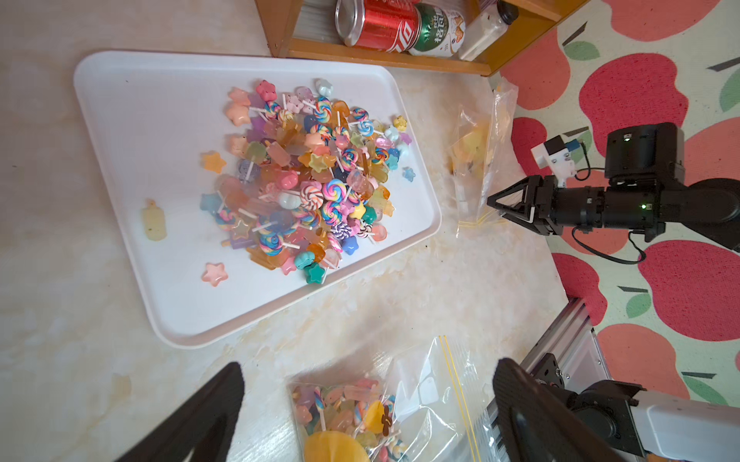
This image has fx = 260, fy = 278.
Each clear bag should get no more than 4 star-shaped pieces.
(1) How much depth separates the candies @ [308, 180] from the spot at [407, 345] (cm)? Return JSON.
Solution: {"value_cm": 6.2}
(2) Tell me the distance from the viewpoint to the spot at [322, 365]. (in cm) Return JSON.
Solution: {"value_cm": 29.4}
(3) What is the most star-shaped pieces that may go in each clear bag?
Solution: Each clear bag may get at most 4 star-shaped pieces.
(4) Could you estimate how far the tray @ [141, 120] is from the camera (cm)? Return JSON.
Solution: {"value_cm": 24.9}
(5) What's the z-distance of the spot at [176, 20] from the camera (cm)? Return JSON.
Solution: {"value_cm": 28.5}
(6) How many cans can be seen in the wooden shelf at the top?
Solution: There are two cans in the wooden shelf.
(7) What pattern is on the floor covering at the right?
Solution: Red and orange fruit shapes with green leaves
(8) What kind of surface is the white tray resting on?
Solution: A pale, beige stone-look tabletop
